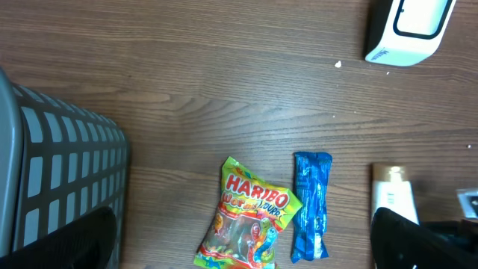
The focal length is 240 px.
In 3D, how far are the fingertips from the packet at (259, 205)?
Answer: 11.4 in
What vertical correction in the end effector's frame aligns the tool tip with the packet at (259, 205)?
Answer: down 7.5 in
